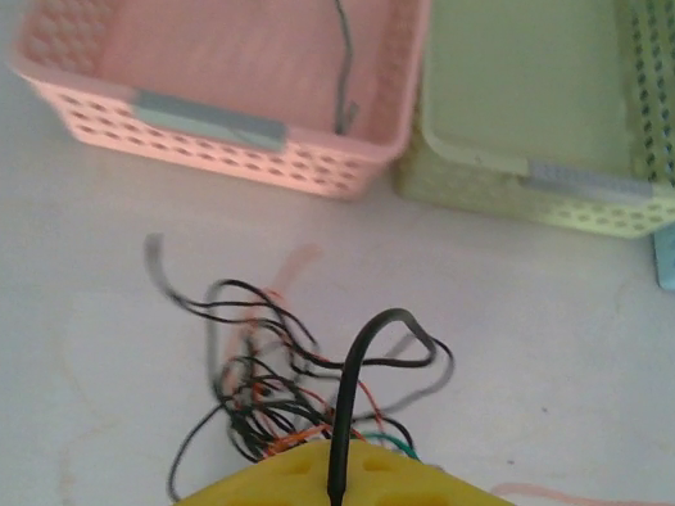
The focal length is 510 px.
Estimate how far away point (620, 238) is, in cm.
38.4
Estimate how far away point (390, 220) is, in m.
0.353
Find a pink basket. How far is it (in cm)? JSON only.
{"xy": [191, 68], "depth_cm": 35.5}
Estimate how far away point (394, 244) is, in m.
0.348
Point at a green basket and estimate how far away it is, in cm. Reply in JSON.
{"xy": [576, 112], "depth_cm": 40.8}
